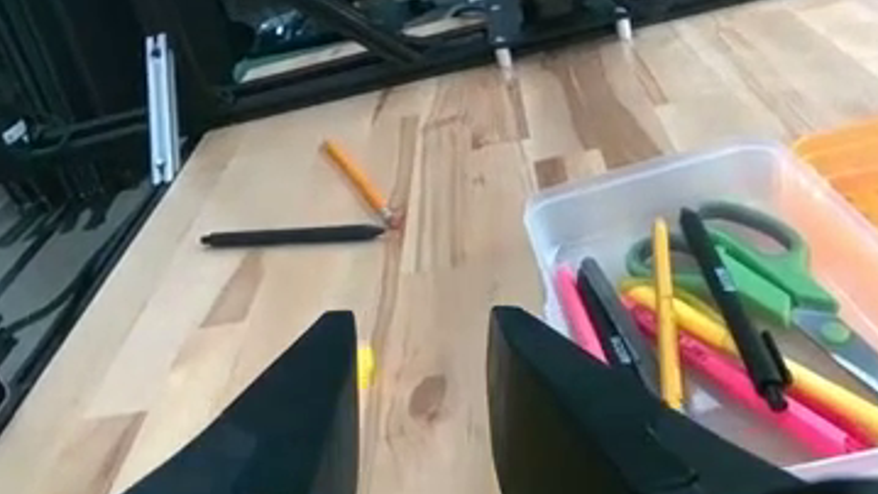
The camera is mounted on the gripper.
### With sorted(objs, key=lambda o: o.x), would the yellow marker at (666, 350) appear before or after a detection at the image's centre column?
After.

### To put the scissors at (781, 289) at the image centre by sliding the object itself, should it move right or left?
Left.

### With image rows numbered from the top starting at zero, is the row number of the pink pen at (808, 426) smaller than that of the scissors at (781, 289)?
No.

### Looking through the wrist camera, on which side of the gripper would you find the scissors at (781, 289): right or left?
Right.

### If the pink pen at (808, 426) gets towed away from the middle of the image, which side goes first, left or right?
Right.

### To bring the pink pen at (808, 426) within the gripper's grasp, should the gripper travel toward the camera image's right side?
Yes.

